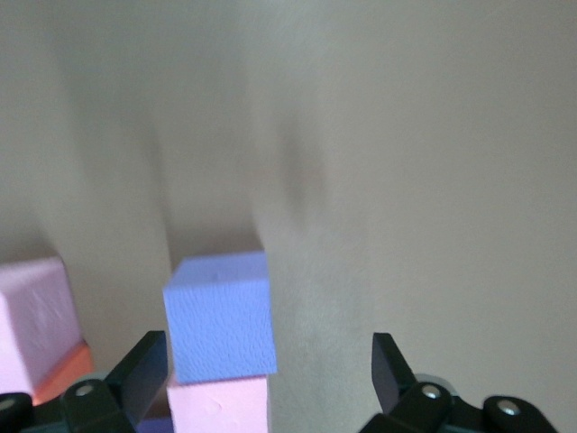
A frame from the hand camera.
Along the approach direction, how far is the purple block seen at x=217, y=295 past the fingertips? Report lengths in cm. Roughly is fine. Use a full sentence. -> Along where the gripper points, the separation between its tips and the purple block seen at x=217, y=295 is 3 cm.
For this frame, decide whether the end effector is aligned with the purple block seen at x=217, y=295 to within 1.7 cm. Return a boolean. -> false
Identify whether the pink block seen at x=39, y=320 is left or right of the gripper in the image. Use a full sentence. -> The pink block seen at x=39, y=320 lies to the gripper's left.
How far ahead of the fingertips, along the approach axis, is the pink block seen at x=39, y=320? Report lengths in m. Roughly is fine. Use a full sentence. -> For the fingertips to be even with the pink block seen at x=39, y=320, the arm must advance 0.05 m.
